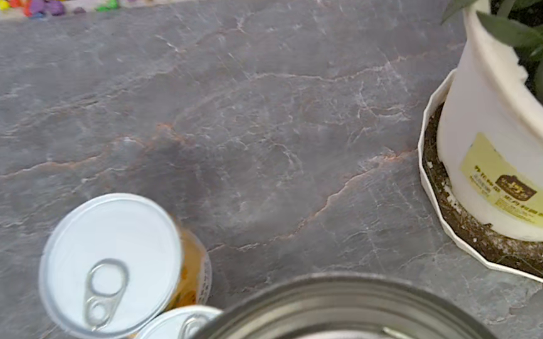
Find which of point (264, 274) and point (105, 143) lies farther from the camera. Point (105, 143), by depth.
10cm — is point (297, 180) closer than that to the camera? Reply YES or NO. NO.
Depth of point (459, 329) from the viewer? I'd say 8.1cm.
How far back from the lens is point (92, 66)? It's roughly 36.7cm from the lens.
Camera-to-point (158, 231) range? 24.5cm or so.
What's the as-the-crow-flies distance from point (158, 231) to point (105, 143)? Roughly 12.3cm.
